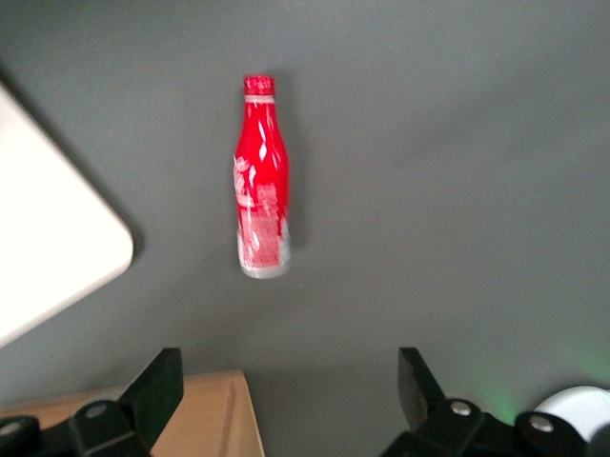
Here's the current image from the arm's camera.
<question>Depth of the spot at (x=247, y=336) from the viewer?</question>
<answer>The depth of the spot at (x=247, y=336) is 433 mm.</answer>
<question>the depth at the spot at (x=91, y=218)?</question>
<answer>Along the camera's viewing axis, the spot at (x=91, y=218) is 361 mm out.</answer>
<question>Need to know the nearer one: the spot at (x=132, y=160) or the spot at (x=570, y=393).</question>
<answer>Of the spot at (x=132, y=160) and the spot at (x=570, y=393), the lower depth value goes to the spot at (x=132, y=160).</answer>
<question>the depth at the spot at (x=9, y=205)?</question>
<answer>The camera sees the spot at (x=9, y=205) at a depth of 349 mm.</answer>
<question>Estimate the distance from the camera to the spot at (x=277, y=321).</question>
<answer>In this image, the depth of the spot at (x=277, y=321) is roughly 430 mm.</answer>
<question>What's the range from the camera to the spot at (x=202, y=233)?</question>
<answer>The spot at (x=202, y=233) lies at roughly 382 mm from the camera.</answer>
